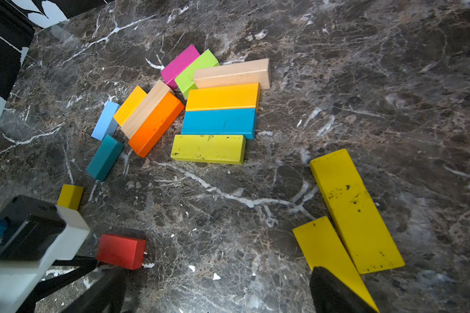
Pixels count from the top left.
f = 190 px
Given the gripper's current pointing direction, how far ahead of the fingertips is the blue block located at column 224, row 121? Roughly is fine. around 15 centimeters
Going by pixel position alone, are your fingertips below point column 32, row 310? no
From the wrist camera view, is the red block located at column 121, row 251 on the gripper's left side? yes
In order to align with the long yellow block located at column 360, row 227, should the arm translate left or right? right
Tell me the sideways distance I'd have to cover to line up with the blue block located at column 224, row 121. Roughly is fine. 1 centimeter right
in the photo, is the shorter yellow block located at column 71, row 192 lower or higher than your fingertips higher
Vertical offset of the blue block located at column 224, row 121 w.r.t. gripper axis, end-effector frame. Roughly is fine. 4 centimeters up
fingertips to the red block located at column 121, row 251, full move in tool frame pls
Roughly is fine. 11 centimeters left, then 9 centimeters down, then 9 centimeters forward
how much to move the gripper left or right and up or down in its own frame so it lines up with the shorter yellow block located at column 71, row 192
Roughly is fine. 22 centimeters left, then 6 centimeters down
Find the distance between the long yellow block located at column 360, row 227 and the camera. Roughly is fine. around 15 centimeters
